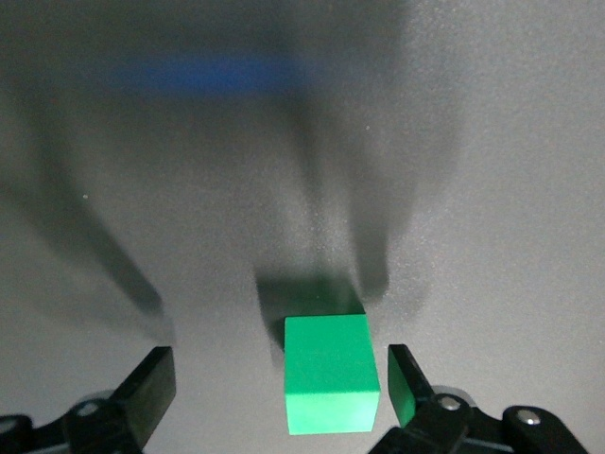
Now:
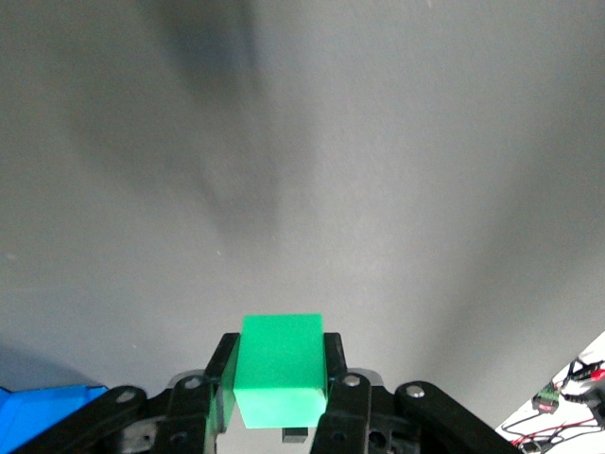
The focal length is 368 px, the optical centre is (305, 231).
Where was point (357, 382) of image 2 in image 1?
on the gripper
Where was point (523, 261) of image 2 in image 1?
out of view
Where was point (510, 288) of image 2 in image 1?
out of view
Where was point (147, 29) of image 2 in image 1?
[312, 190]
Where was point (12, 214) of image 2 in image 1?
[65, 388]
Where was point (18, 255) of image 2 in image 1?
hidden
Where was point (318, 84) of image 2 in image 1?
[539, 248]
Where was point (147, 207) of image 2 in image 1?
[248, 380]
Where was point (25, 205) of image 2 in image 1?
[83, 380]
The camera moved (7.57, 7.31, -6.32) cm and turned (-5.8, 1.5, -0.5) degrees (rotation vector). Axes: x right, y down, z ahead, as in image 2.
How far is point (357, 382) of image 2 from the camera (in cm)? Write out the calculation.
Match in image 1: it moves with the camera, so can't triangulate
Depth by eye ≈ 11.6 cm
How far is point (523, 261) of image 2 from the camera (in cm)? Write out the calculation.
Match in image 1: out of view, so can't triangulate
Depth by eye ≈ 31.8 cm
